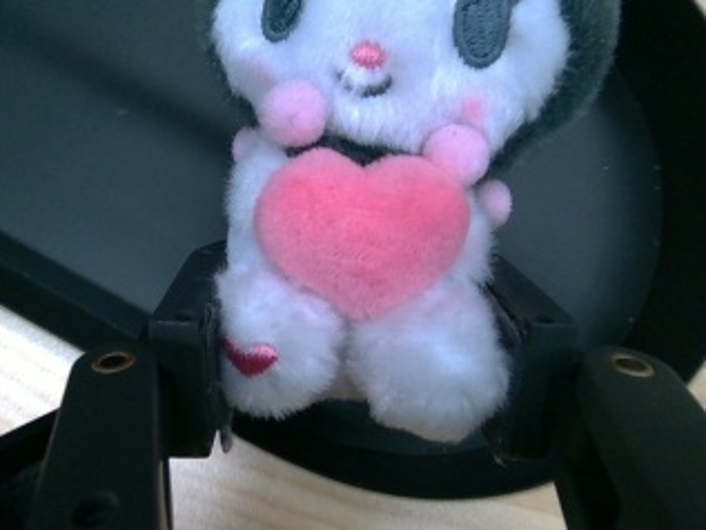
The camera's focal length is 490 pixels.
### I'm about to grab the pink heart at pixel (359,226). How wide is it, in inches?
Roughly 0.9 in.

